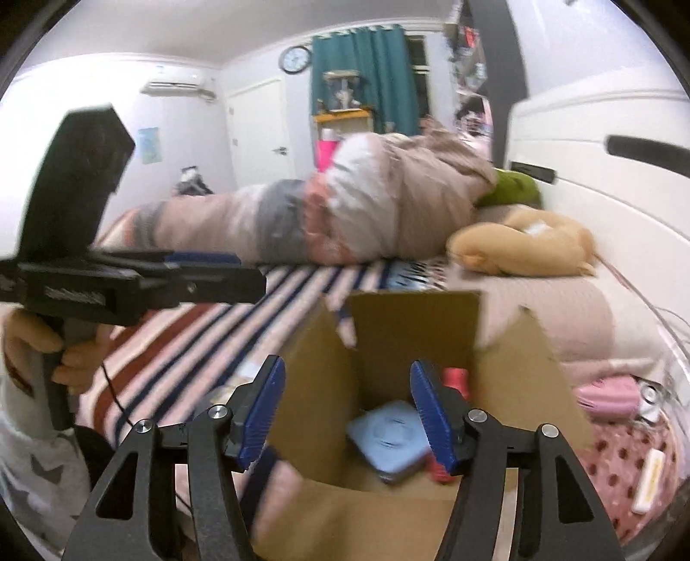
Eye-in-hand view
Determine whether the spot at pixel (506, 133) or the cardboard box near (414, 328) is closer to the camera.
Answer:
the cardboard box near (414, 328)
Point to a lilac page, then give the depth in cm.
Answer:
This photo doesn't show any lilac page.
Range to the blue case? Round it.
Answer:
25 centimeters
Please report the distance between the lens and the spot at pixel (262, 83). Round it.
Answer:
248 centimeters
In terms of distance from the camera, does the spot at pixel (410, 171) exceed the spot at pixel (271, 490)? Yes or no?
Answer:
yes
